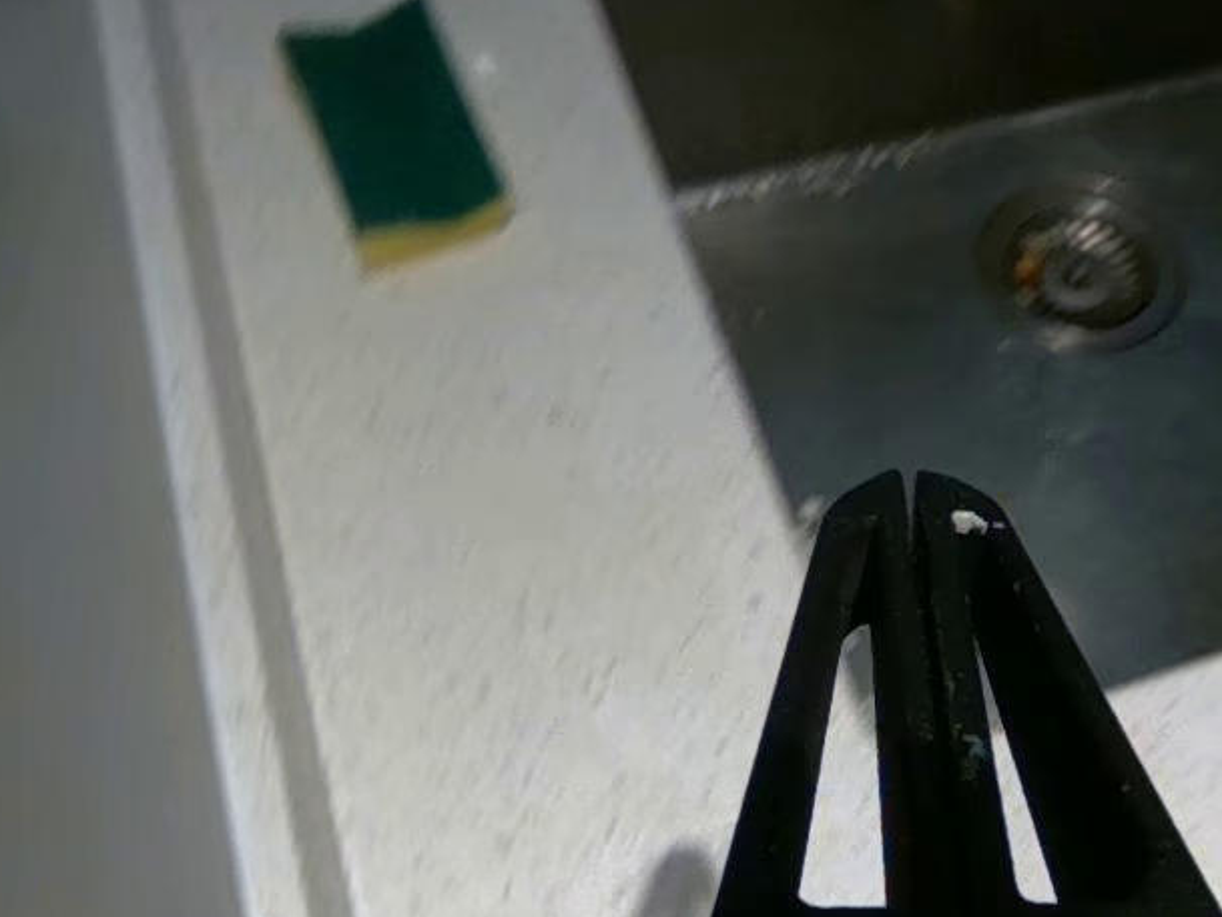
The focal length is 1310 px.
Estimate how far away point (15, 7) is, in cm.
37.1
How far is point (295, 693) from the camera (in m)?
0.37
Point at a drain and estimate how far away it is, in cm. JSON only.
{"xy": [1076, 261], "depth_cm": 72.9}
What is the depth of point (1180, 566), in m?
0.66
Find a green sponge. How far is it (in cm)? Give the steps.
Location: (372, 75)
Edge pixels: (327, 154), (462, 101)
Size in the image = sqrt((462 - 327)^2 + (154 - 101)^2) = 145 px
Real size: about 4.8 cm
Distance = focal length * real size / size in the image = 1310 * 4.8 / 145 = 43.4 cm
